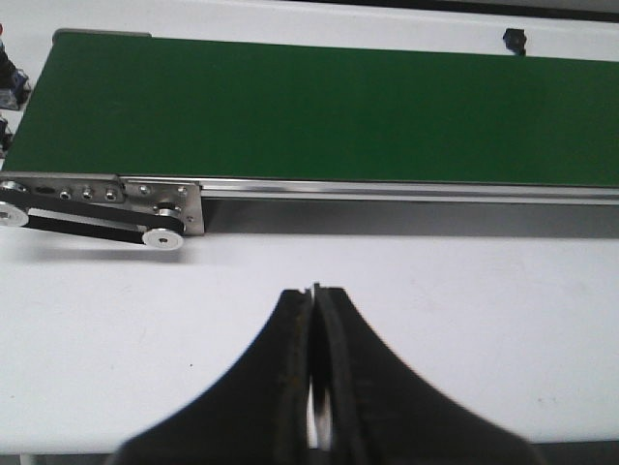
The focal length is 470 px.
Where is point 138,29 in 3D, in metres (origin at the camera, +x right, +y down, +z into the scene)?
(-0.185, -0.195, 0.514)

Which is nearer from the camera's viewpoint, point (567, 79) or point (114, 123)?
point (114, 123)

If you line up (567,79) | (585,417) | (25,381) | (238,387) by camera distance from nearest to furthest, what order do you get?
(238,387)
(25,381)
(585,417)
(567,79)

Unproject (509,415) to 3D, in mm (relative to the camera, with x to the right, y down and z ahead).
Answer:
(134, 138, 323)

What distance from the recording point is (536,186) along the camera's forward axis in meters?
0.350

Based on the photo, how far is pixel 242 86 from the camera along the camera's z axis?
37.8 centimetres

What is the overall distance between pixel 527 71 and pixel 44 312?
43.5 cm

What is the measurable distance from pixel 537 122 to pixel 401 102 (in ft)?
0.365

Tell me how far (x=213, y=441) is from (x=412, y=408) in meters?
0.028

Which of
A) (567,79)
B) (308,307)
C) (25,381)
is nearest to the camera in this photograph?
(308,307)

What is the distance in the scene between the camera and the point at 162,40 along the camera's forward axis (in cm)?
40.0

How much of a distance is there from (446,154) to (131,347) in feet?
0.864

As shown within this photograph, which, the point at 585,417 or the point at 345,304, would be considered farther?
the point at 585,417

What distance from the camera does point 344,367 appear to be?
0.081 metres

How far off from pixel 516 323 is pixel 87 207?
1.046 ft

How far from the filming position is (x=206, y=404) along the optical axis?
6.9cm

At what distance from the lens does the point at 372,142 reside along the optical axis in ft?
1.174

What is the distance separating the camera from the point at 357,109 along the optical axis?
376 mm

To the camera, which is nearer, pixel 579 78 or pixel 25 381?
pixel 25 381

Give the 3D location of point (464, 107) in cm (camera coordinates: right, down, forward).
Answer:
(12.7, -8.5, 39.1)

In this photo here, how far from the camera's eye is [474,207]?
1.385 feet

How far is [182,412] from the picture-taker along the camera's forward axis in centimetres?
6.7

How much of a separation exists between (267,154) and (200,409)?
282 millimetres
